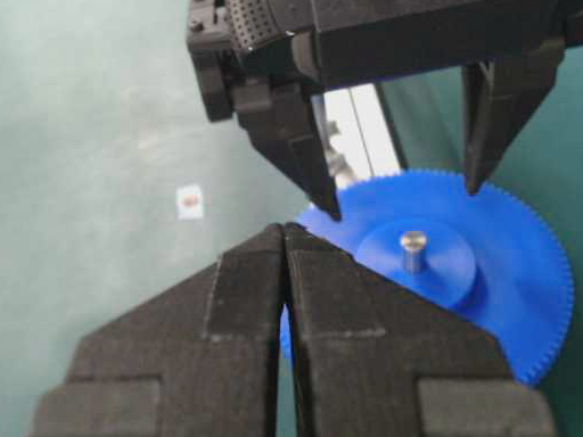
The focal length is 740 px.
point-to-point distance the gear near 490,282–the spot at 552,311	3 centimetres
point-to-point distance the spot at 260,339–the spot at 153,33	52 centimetres
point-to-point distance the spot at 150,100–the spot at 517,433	48 centimetres
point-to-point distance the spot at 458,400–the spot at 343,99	41 centimetres
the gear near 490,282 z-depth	34 centimetres
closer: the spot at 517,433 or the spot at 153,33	The spot at 517,433
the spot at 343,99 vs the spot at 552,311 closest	The spot at 552,311
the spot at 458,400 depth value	8 centimetres
